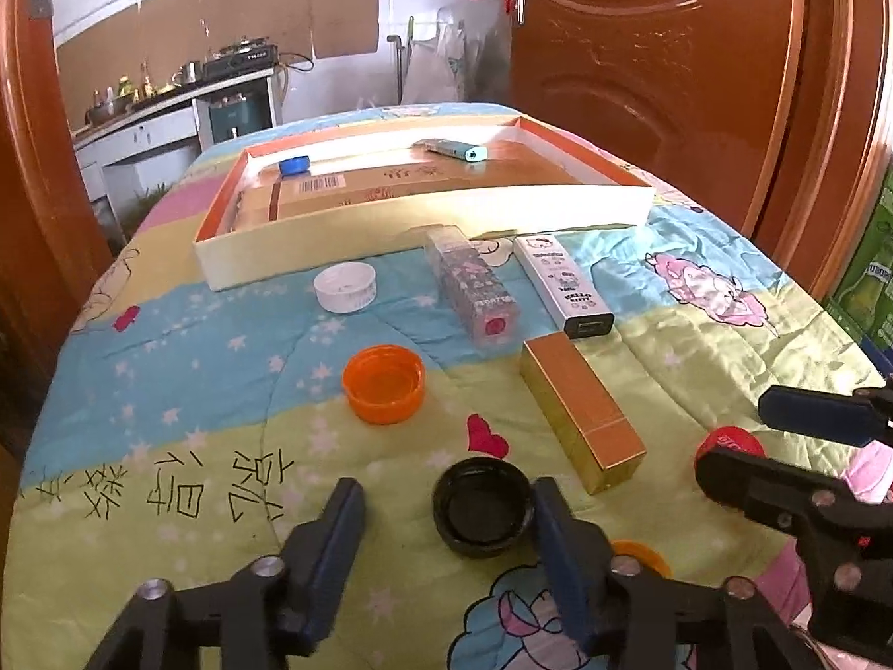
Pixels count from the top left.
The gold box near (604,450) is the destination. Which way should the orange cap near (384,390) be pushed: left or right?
right
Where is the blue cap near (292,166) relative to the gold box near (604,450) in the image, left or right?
left
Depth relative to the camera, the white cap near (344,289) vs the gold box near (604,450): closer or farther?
farther
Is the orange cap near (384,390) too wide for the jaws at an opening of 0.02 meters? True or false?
true
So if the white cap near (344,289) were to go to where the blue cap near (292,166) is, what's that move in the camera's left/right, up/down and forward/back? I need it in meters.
0.095 meters to the left / 0.156 meters up / 0.134 meters forward
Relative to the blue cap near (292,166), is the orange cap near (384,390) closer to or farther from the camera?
closer
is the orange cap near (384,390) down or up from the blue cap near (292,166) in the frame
down
